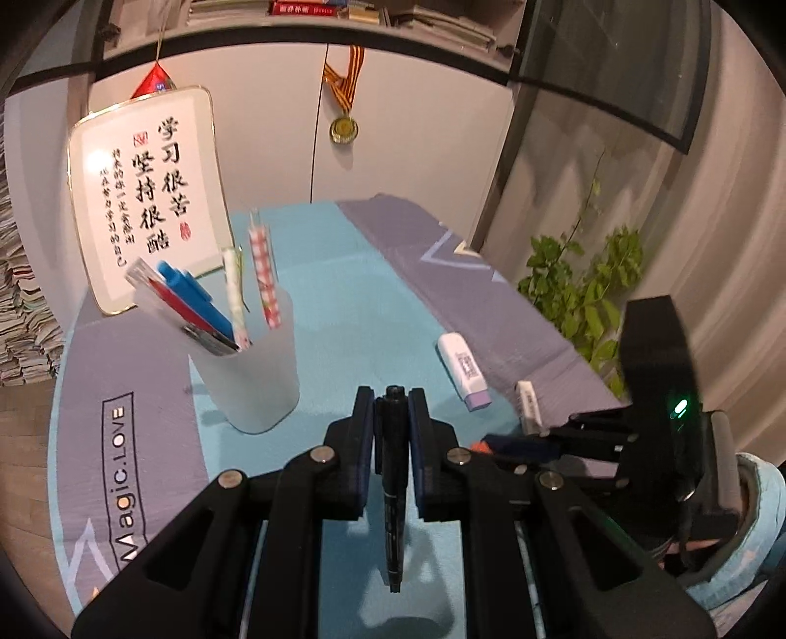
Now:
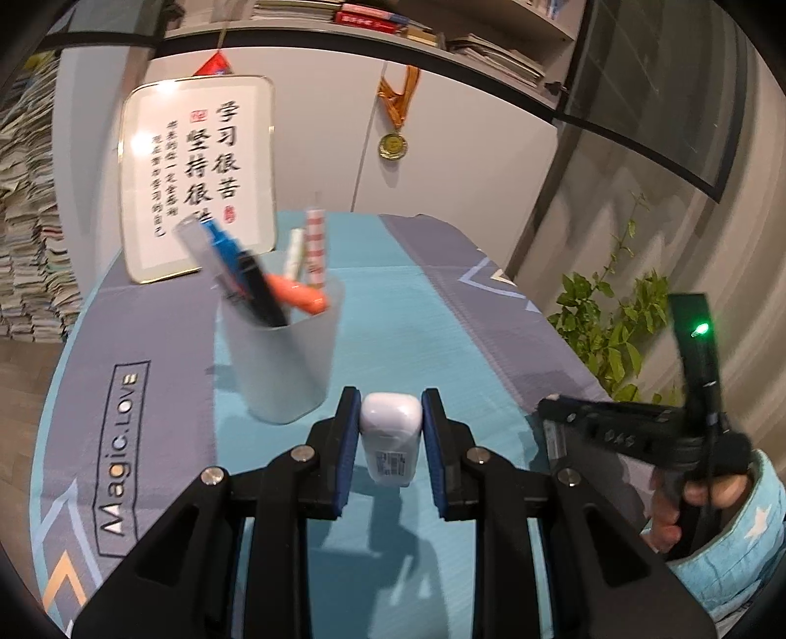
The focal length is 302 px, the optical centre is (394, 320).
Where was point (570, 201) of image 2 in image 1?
[532, 161]
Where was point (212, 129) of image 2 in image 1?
[156, 149]
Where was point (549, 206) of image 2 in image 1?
[512, 167]
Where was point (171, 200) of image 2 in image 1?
[127, 228]
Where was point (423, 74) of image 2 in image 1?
[367, 53]
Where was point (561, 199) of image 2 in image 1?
[523, 159]
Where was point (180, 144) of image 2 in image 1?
[126, 170]
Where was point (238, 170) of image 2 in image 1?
[187, 186]
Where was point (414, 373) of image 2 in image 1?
[384, 362]
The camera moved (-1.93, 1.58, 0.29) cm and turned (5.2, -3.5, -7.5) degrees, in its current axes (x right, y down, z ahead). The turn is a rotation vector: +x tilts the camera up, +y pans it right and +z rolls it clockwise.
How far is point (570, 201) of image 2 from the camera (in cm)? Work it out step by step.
Same point in image 1: (532, 161)
Lens distortion: too large to triangulate
Estimated depth ≈ 76.7 cm
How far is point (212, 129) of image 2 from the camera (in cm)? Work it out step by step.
Same point in image 1: (156, 149)
Lens distortion: too large to triangulate
Estimated depth ≈ 24.7 cm
